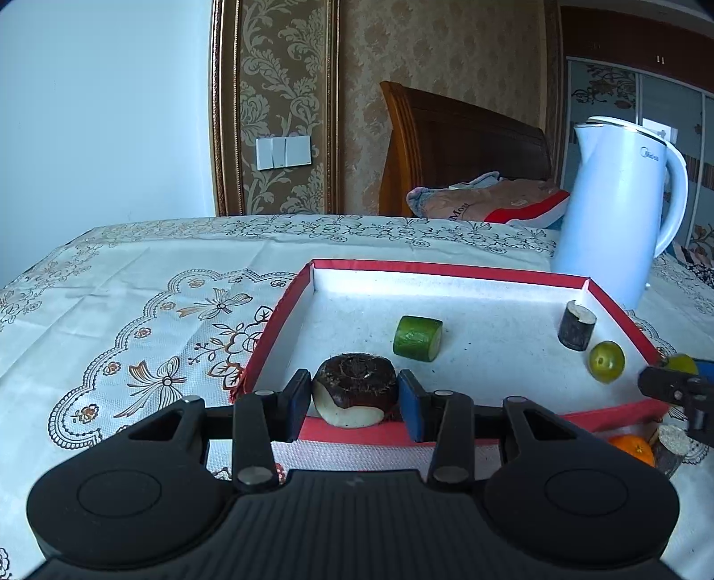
pixel <80, 399> vs pixel <127, 308>, which is further away
[1] pixel <80, 399>
[2] pixel <127, 308>
Answer: [2] pixel <127, 308>
Depth estimate for pixel <374, 106>, please.
[1] 1.084 metres
[2] 0.515 metres
[3] 0.245 metres
Answer: [1] 1.084 metres
What depth would a depth sensor at the camera report for pixel <323, 226>?
[1] 0.546 metres
[2] 0.278 metres
Answer: [1] 0.546 metres
Quick one: pixel <542, 362> or pixel <570, 161>, which is farther out from the camera?
[1] pixel <542, 362>
[2] pixel <570, 161>
Answer: [2] pixel <570, 161>
What's the range from the camera to pixel <244, 354>?
[1] 0.256 metres
[2] 0.521 metres
[3] 0.126 metres
[4] 1.058 metres
Answer: [1] 0.256 metres
I need the actual distance from pixel <323, 226> to pixel <374, 106>, not the on-screen one.
[1] 0.803 metres
[2] 1.604 metres
Answer: [1] 0.803 metres
